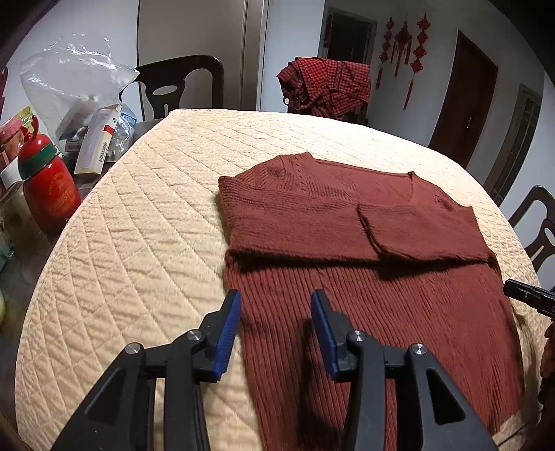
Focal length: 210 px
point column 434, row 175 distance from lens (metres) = 0.351
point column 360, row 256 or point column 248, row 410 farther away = point column 360, row 256
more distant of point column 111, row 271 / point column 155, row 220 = point column 155, row 220
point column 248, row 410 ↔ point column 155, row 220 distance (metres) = 0.190
